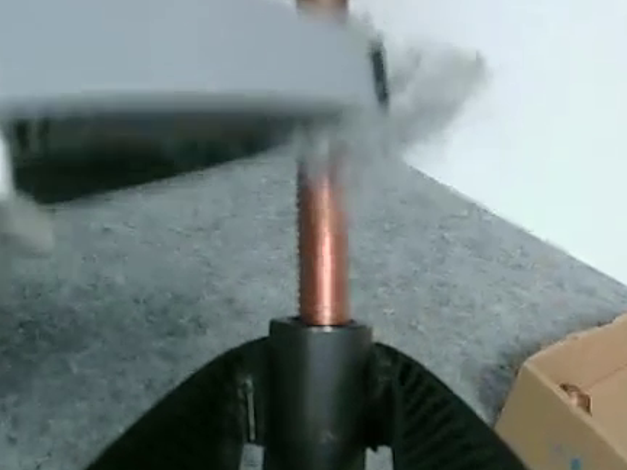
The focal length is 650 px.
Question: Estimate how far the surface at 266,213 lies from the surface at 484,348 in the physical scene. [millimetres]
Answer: 183

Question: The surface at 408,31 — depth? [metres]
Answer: 0.547

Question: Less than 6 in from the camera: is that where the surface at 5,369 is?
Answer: no

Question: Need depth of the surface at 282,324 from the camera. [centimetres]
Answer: 12.1

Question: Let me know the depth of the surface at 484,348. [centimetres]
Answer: 39.0

